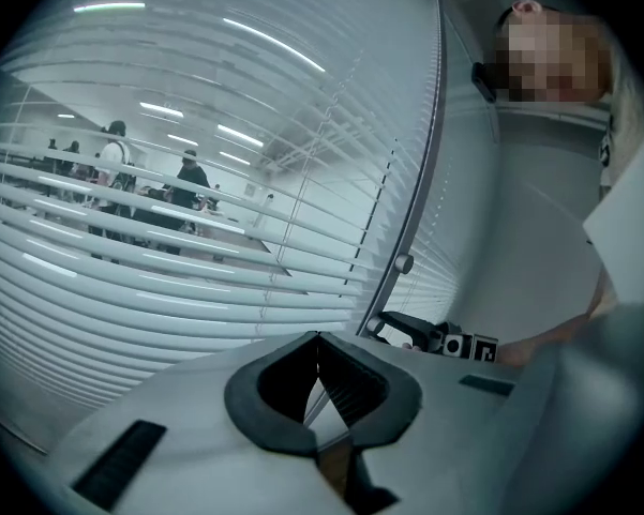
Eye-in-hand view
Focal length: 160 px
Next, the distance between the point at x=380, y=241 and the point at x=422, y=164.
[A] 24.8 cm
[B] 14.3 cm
B
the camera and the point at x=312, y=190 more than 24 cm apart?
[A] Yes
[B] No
B
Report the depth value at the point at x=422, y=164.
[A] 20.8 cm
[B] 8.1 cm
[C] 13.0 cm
A
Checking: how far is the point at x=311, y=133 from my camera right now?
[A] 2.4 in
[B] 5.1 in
B
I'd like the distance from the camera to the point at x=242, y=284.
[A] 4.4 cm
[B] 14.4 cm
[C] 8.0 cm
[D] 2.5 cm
B
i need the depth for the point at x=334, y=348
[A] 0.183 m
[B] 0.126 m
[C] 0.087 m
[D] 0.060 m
C
